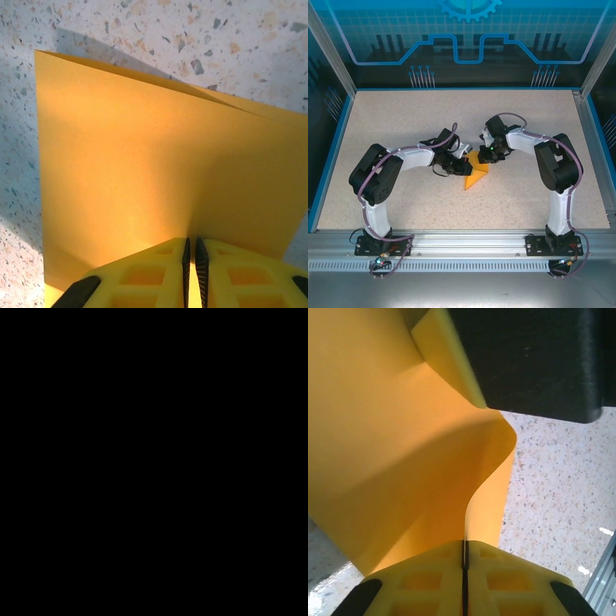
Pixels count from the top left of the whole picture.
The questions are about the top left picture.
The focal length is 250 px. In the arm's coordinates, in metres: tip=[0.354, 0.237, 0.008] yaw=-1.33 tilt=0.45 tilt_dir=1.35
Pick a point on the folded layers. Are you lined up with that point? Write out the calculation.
Folded layers: at (165, 154)
Going straight down, the gripper lands at: (195, 249)
Error right in the image ≈ -0.010 m
Error up in the image ≈ 0.036 m
Image right, in the arm's axes = (cos(yaw), sin(yaw)) = (cos(-1.33), sin(-1.33)) = (0.238, -0.971)
Image up, in the arm's axes = (-sin(yaw), cos(yaw)) = (0.971, 0.238)
Move = error right × image right + error up × image up = -0.010 × (0.238, -0.971) + 0.036 × (0.971, 0.238) = (0.033, 0.018) m
Target = tip + move = (0.354, 0.237) + (0.033, 0.018) = (0.387, 0.255) m
Distance to move = √(0.033² + 0.018²) = 0.038 m
Lined up (within 0.02 m)? 0.038 ≥ 0.02, so no
